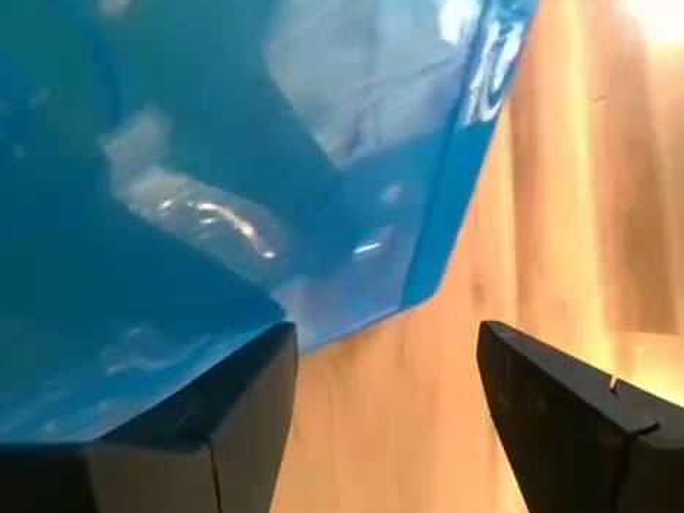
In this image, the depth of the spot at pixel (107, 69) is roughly 4.8 inches.
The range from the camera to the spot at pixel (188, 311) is 4.8 inches.
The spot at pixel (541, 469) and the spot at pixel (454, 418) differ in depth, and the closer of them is the spot at pixel (541, 469).
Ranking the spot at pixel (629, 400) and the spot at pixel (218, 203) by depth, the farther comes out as the spot at pixel (218, 203).
